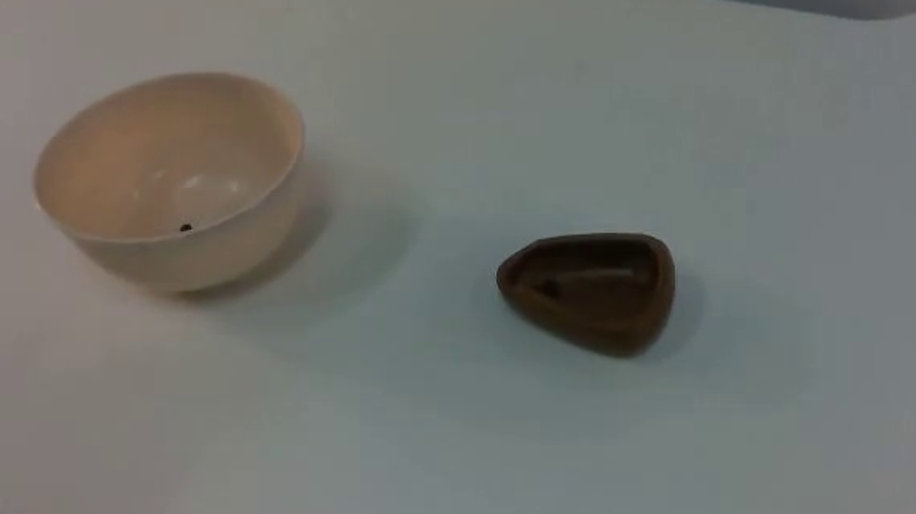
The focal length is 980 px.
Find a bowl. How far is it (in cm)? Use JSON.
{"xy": [169, 180], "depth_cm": 60.3}
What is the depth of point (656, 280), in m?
0.518
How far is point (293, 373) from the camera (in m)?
0.519
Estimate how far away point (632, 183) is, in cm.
60.1
